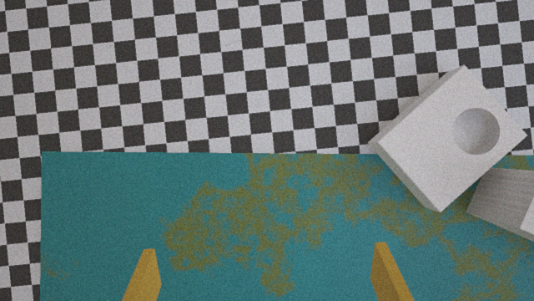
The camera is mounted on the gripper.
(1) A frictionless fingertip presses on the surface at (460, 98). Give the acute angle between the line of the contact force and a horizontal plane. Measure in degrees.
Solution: 90 degrees
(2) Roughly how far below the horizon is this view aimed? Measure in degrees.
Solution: 89 degrees
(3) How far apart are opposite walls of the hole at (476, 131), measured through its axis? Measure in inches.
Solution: 1.1 inches
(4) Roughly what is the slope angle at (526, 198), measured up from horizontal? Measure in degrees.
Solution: 90 degrees
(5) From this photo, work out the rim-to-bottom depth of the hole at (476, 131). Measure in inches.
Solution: 0.4 inches
